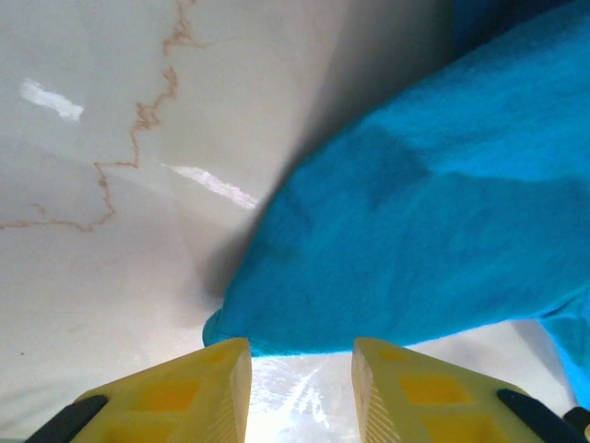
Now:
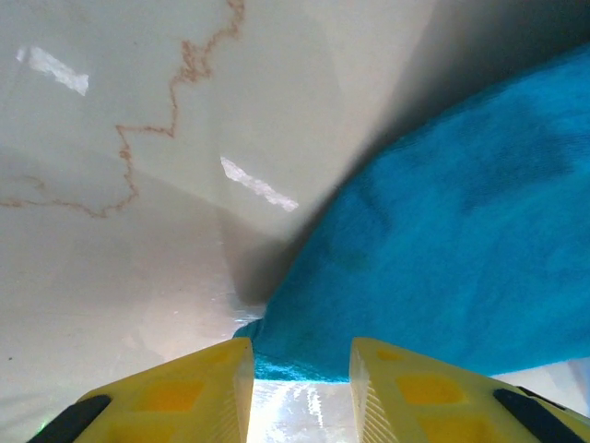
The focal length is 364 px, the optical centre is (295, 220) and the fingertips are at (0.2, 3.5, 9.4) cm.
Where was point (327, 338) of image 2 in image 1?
[275, 317]
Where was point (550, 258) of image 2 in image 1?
[451, 243]
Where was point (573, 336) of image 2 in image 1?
[482, 305]
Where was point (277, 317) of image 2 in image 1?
[233, 304]
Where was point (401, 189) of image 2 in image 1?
[317, 195]
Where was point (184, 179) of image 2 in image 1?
[150, 197]
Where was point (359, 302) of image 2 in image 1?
[299, 287]
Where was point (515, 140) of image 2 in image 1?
[387, 154]
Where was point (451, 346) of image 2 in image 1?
[379, 320]
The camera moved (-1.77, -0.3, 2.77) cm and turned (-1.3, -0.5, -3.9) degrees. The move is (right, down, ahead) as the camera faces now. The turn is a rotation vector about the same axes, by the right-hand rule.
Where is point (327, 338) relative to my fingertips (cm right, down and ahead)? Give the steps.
In image 1: (275, 317)
Lens distortion: small
Without the rotation = (275, 317) rotated by (1.3, 0.5, 3.9) degrees = (272, 307)
Parallax in x = 272 - 327 = -55 px
Pixels from centre = 272 - 295 = -23 px
Depth = (focal length * move right - pixels from centre * move ahead) / parallax = (364 * (-1.77) - (-23) * 2.77) / (-55) = (-644.28 - (-63.71)) / (-55) = -580.57 / (-55) = 10.6 cm
Right of the camera = (x - centre x) * depth / focal length = (327 - 295) * 10.6 / 364 = 0.9 cm
Down from the camera = (y - centre y) * depth / focal length = (338 - 220) * 10.6 / 364 = 3.4 cm
From the fingertips = (right, down, depth) - fingertips = (0.9, 3.4, 10.6) - (0.2, 3.5, 9.4) = (0.7, -0.1, 1.2) cm
Between the fingers? maybe
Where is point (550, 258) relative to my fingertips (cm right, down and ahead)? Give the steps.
In image 1: (451, 243)
Lens distortion: small
Without the rotation = (451, 243) rotated by (1.3, 0.5, 3.9) degrees = (453, 245)
Parallax in x = 453 - 550 = -97 px
Pixels from centre = 453 - 295 = 158 px
Depth = (focal length * move right - pixels from centre * move ahead) / parallax = (364 * (-1.77) - 158 * 2.77) / (-97) = (-644.28 - 437.66) / (-97) = -1081.94 / (-97) = 11.2 cm
Right of the camera = (x - centre x) * depth / focal length = (550 - 295) * 11.2 / 364 = 7.8 cm
Down from the camera = (y - centre y) * depth / focal length = (258 - 220) * 11.2 / 364 = 1.2 cm
From the fingertips = (right, down, depth) - fingertips = (7.8, 1.2, 11.2) - (0.2, 3.5, 9.4) = (7.6, -2.3, 1.8) cm
Between the fingers? no
